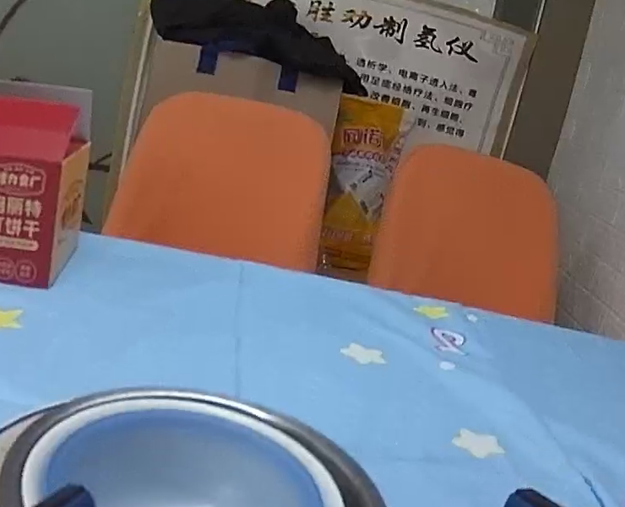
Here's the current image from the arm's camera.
farthest of the spot at <283, 122> and the blue bowl at <185, 498>: The spot at <283, 122>
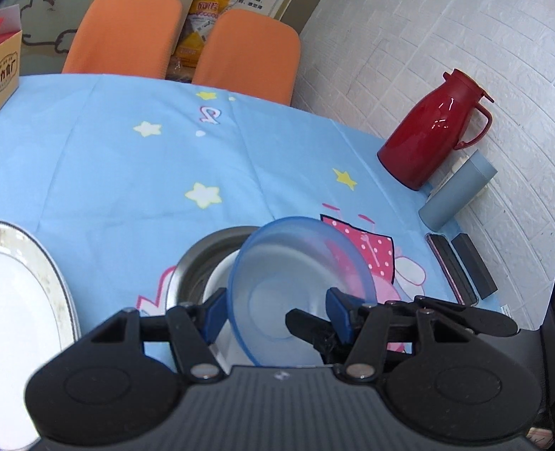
farthest of the red thermos jug at <429, 132> and the grey-blue bottle at <457, 192>: The red thermos jug
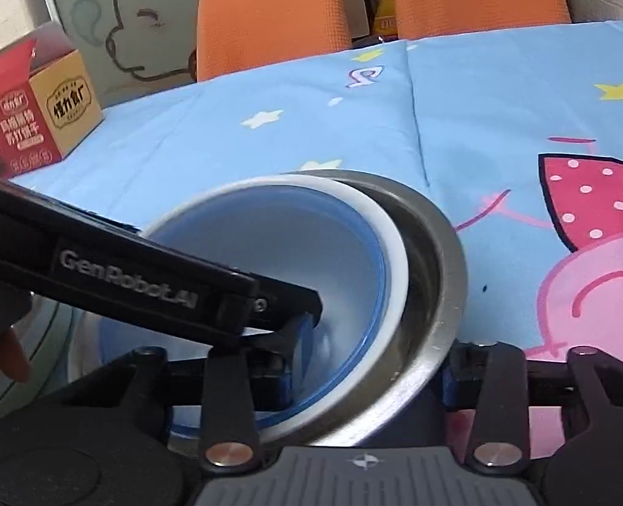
farthest of the steel bowl at <439, 264> and the spot at <191, 211>: The spot at <191, 211>
